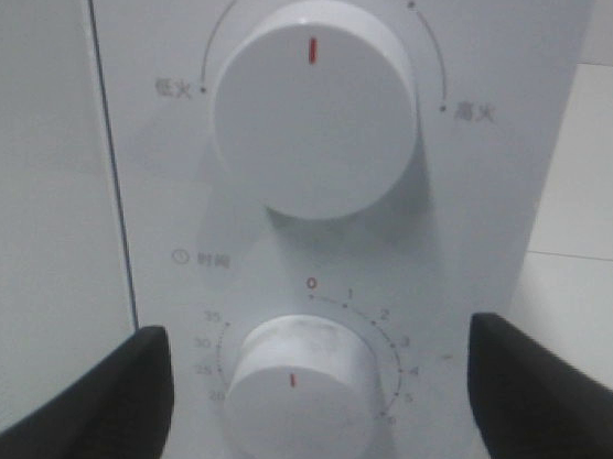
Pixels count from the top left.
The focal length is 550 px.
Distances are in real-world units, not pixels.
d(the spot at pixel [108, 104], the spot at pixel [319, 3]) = 2.0 inches.
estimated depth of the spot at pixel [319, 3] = 3.8 inches.
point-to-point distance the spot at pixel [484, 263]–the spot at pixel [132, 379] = 3.0 inches.
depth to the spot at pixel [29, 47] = 4.4 inches.
